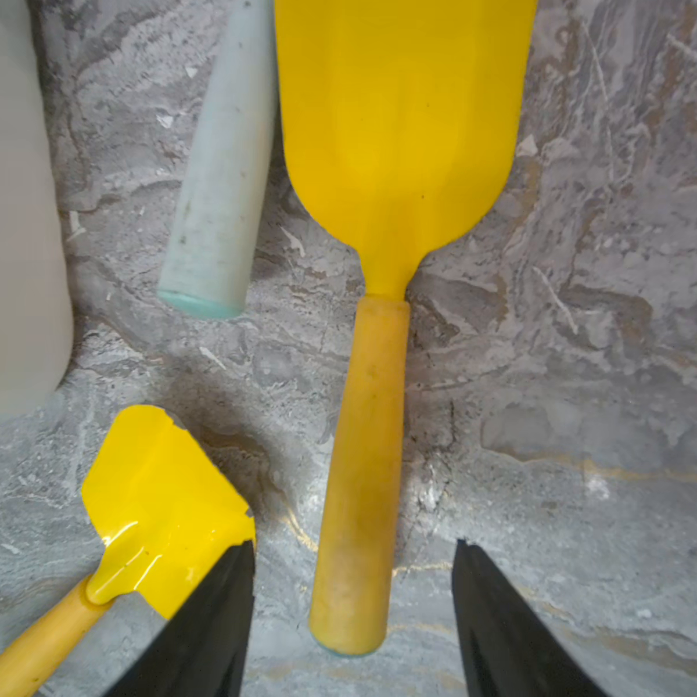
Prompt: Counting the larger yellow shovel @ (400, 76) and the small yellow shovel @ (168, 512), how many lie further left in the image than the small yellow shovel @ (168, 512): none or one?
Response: none

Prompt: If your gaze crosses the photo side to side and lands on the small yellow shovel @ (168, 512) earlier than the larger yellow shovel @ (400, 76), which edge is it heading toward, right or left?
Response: right

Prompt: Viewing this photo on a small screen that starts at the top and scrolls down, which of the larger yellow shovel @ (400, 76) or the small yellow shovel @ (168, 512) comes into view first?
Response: the larger yellow shovel

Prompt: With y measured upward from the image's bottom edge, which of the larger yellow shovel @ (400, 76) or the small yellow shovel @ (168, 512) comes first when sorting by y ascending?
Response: the small yellow shovel

